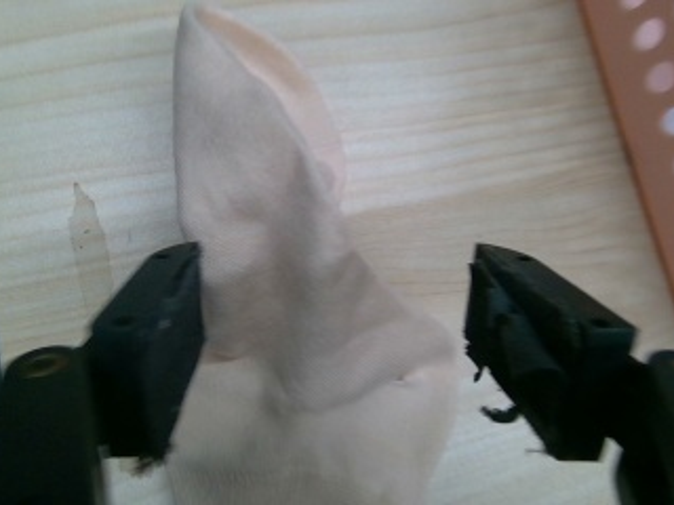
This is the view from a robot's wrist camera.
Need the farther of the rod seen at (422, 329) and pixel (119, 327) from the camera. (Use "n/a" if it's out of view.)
n/a

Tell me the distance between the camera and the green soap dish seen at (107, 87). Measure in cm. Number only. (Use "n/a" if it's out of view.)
n/a

